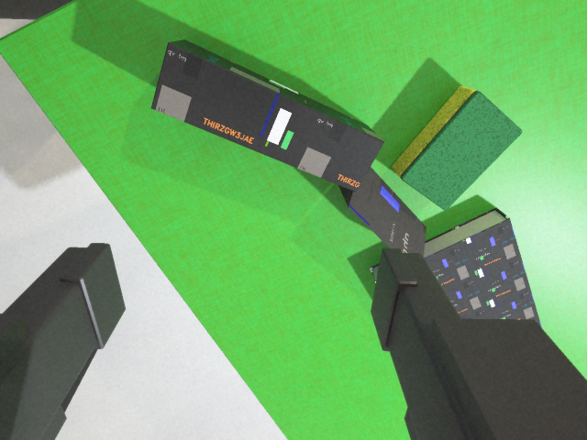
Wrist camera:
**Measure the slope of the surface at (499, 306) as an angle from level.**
approx. 0 degrees

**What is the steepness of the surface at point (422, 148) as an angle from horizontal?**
approx. 87 degrees

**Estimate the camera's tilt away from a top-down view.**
approx. 29 degrees

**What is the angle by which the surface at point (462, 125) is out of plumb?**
approx. 90 degrees

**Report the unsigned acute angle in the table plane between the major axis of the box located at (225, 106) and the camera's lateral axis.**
approx. 24 degrees

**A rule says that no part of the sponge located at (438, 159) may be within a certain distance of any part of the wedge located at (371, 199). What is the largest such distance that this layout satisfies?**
approx. 1.4 cm

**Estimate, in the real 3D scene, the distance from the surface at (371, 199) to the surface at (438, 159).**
approx. 7.0 cm

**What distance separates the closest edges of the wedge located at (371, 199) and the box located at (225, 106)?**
approx. 0.5 cm

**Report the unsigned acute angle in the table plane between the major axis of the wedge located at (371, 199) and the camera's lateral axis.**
approx. 46 degrees

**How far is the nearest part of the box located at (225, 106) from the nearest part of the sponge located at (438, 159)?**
approx. 4.3 cm

